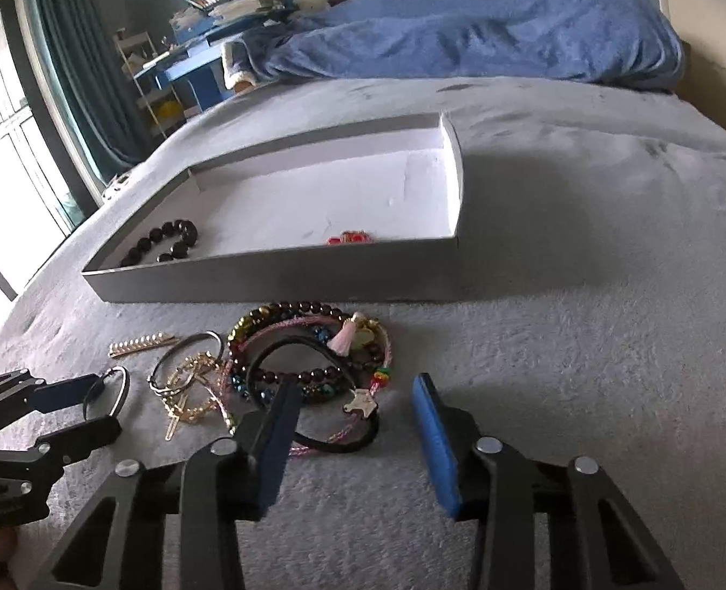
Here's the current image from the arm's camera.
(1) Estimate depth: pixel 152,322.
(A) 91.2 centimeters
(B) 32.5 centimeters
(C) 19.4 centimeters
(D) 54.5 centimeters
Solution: C
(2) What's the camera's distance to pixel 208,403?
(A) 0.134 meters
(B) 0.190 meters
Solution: A
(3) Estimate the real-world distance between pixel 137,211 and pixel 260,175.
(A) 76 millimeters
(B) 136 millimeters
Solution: B
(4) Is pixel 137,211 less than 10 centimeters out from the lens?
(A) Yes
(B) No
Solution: B
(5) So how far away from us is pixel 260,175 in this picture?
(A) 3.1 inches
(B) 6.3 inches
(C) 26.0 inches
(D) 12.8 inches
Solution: D
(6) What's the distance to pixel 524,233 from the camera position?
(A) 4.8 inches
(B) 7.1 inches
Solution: B
